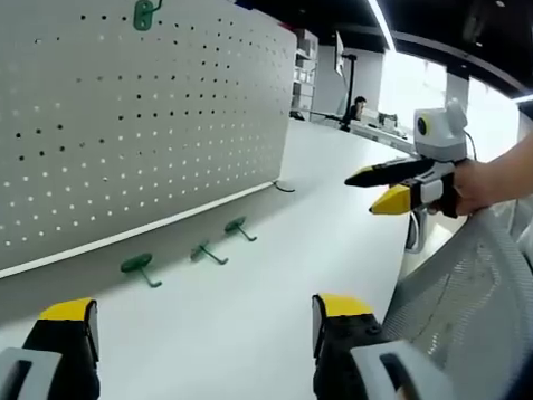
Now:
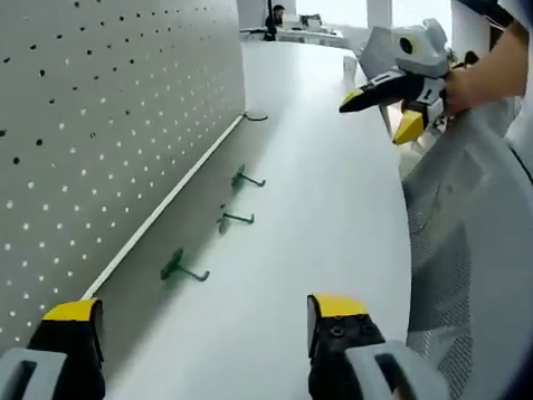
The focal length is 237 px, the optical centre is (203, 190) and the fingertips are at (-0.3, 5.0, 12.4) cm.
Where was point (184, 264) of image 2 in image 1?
[146, 269]
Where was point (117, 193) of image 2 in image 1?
[123, 192]
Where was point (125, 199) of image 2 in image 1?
[128, 200]
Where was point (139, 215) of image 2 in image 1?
[135, 218]
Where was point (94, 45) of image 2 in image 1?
[147, 74]
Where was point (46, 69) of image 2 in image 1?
[105, 79]
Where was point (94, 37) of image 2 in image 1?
[149, 68]
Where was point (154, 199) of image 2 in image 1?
[153, 213]
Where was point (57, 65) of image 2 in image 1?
[114, 79]
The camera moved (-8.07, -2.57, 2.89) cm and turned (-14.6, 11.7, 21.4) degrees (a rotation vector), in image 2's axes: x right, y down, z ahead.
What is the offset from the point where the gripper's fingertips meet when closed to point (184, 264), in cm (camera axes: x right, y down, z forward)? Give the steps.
Match in image 1: (146, 269)
Lens distortion: small
Without the rotation = (146, 269) rotated by (14.6, -11.7, -21.4) degrees = (120, 234)
Disparity in x = 120 − 184 = -64 px
Pixels from centre = 120 − 203 = -83 px
Depth = (focal length × move right − pixels from centre × move ahead) / disparity = (237 × (-8.07) − (-83) × 2.89) / (-64) = (-1912.59 − (-239.87)) / (-64) = -1672.72 / (-64) = 26.1 cm
Right of the camera ≈ -2.1 cm
Down from the camera ≈ 8.4 cm
Offset = (right, down, depth) − fingertips = (-2.1, 8.4, 26.1) − (-0.3, 5.0, 12.4) = (-1.8, 3.4, 13.7) cm
Would the fingertips close on that exact spot? no
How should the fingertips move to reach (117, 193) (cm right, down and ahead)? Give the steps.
Match in image 1: (123, 192)
Lens distortion: small
Without the rotation = (123, 192) rotated by (14.6, -11.7, -21.4) degrees = (59, 172)
Disparity in x = 59 − 117 = -58 px
Pixels from centre = 59 − 203 = -144 px
Depth = (focal length × move right − pixels from centre × move ahead) / disparity = (237 × (-8.07) − (-144) × 2.89) / (-58) = (-1912.59 − (-416.16)) / (-58) = -1496.43 / (-58) = 25.8 cm
Right of the camera ≈ -9.7 cm
Down from the camera ≈ 0.4 cm
Offset = (right, down, depth) − fingertips = (-9.7, 0.4, 25.8) − (-0.3, 5.0, 12.4) = (-9.4, -4.6, 13.4) cm
Would the fingertips close on that exact spot? no
